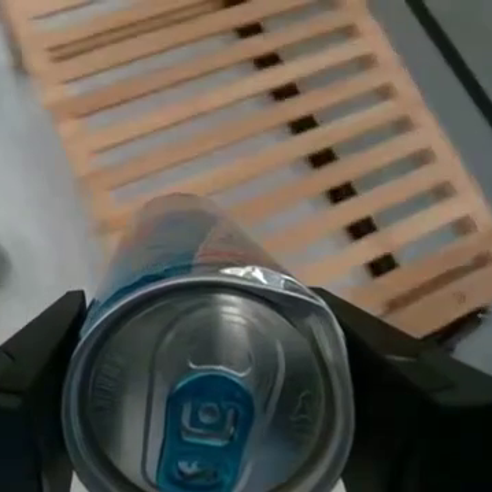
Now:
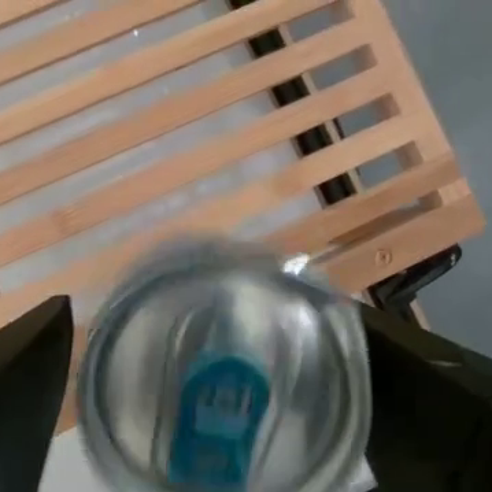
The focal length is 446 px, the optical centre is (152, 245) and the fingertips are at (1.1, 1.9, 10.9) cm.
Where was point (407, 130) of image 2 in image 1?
[463, 206]
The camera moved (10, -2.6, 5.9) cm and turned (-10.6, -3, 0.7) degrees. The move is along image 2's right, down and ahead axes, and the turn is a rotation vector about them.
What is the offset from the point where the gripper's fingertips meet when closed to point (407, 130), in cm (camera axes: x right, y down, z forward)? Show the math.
In image 1: (463, 206)
Lens distortion: small
With the camera's turn undone = (463, 206) rotated by (10.6, 3, -0.7) degrees = (510, 113)
Disparity in x = 510 - 407 = 103 px
Pixels from centre = 510 - 152 = 358 px
Depth = (focal length * move right - pixels from centre * move ahead) / disparity = (446 * 10 - 358 * 5.9) / 103 = (4460 - 2112.2) / 103 = 2347.8 / 103 = 22.8 cm
Right of the camera ≈ 13.2 cm
Down from the camera ≈ -5.9 cm
From the fingertips = (right, down, depth) - fingertips = (13.2, -5.9, 22.8) - (1.1, 1.9, 10.9) = (12.1, -7.8, 11.9) cm
Is that point where the fingertips would close? no
